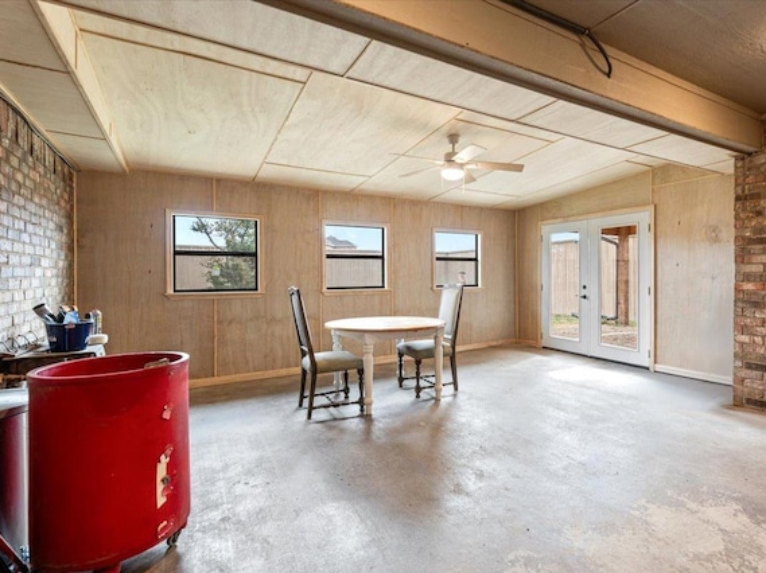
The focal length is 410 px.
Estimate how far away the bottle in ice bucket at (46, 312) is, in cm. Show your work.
Edges: (35, 305), (61, 322)
True size: about 18.5 cm
Size in the image = sqrt((61 - 35)^2 + (322 - 305)^2) = 31 px
Depth = focal length * true size / size in the image = 410 * 18.5 / 31 = 244.7 cm
